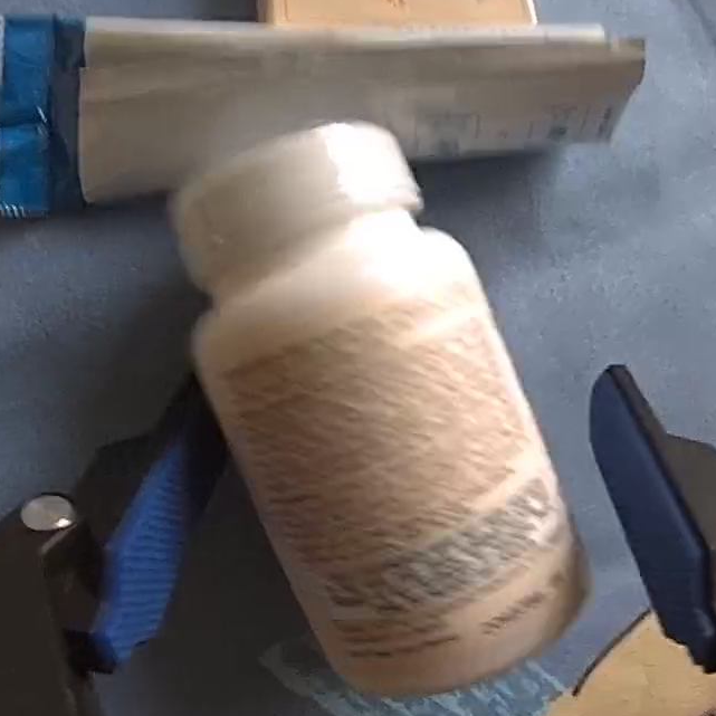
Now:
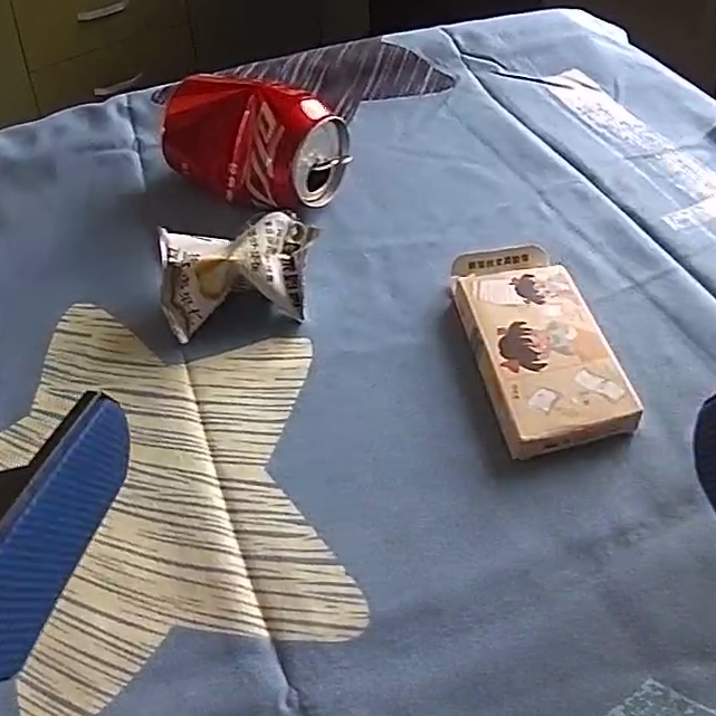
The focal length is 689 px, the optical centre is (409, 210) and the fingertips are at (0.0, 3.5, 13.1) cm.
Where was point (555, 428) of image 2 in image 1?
[353, 20]
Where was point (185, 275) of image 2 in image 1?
out of view
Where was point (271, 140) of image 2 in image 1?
out of view
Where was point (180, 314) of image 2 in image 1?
out of view
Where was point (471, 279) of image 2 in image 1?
out of view
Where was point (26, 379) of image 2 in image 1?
out of view
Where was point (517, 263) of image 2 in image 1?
out of view
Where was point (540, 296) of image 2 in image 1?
out of view
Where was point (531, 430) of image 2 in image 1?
[301, 11]
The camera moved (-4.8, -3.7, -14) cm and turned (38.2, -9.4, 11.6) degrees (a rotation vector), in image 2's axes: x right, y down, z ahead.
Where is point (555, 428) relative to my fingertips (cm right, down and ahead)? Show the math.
In image 1: (353, 20)
Lens distortion: too large to triangulate
Estimated depth ≈ 26.9 cm
Right of the camera ≈ 6.0 cm
Down from the camera ≈ 9.0 cm
Offset = (right, down, depth) - fingertips = (6.0, 9.0, 26.9) - (0.0, 3.5, 13.1) = (6.0, 5.5, 13.8) cm
Would closing now pinch that exact spot? no
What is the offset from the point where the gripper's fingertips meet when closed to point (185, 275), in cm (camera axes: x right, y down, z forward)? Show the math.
In image 1: out of view, so can't triangulate
Estimated depth ≈ 31.9 cm
Right of the camera ≈ -10.8 cm
Down from the camera ≈ 3.1 cm
Offset = (right, down, depth) - fingertips = (-10.8, 3.1, 31.9) - (0.0, 3.5, 13.1) = (-10.8, -0.4, 18.8) cm
Would closing now pinch that exact spot? no
